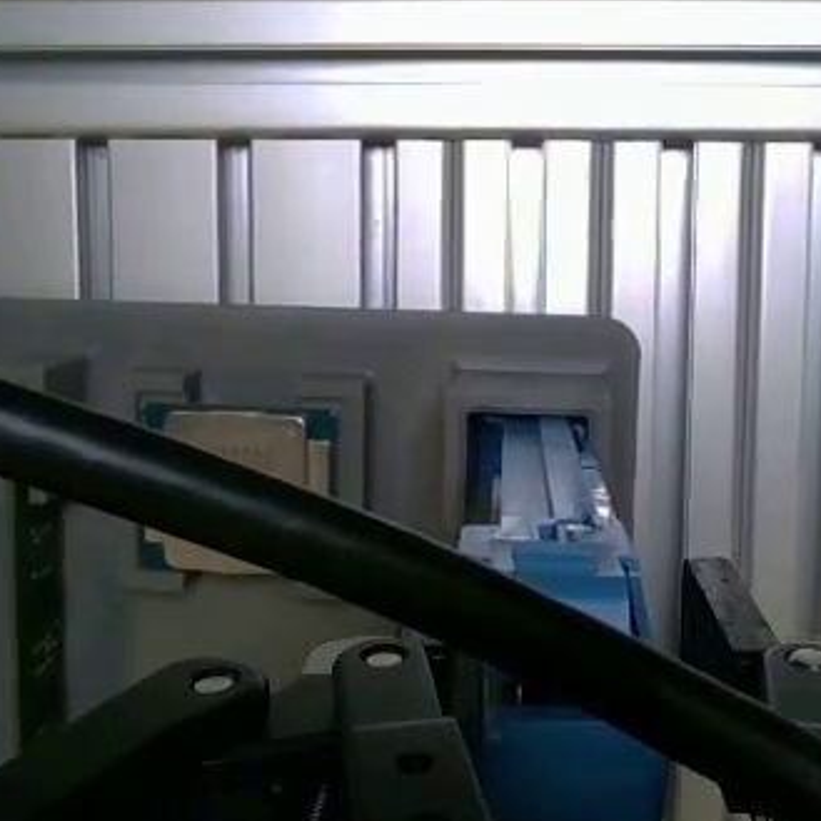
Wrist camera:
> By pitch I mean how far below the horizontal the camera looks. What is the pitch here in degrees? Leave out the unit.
79
